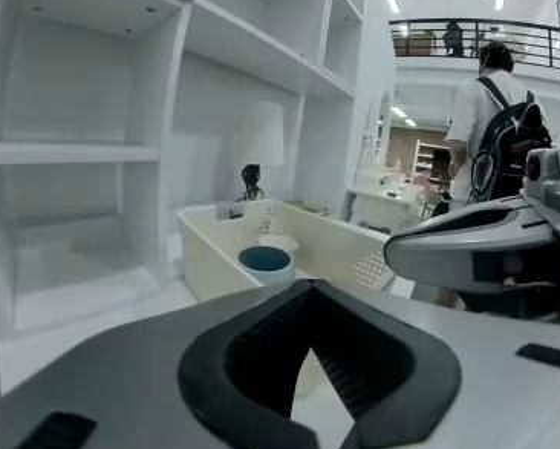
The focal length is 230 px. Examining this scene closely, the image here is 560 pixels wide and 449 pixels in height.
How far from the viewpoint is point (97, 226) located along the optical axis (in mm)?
485

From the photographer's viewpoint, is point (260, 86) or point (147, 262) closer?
point (147, 262)

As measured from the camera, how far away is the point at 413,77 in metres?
3.220

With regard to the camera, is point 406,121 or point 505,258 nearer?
point 505,258

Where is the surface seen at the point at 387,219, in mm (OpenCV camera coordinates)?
(752, -10, 1531)

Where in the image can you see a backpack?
(498, 132)

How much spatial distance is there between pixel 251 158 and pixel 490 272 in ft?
1.875

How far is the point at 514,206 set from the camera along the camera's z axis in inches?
4.44

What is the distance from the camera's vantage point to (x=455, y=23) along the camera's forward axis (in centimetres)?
250.2

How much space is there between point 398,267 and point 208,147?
653 mm

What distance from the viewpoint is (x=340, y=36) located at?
0.703 metres

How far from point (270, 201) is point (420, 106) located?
16.691ft

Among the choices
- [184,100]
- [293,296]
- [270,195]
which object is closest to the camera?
[293,296]

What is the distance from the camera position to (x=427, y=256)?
124mm

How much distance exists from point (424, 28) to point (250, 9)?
4788mm

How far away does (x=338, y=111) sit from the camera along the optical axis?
0.818m

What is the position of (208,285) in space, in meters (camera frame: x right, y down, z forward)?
(-0.110, 0.096, 0.364)

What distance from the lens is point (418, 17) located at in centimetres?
285.1
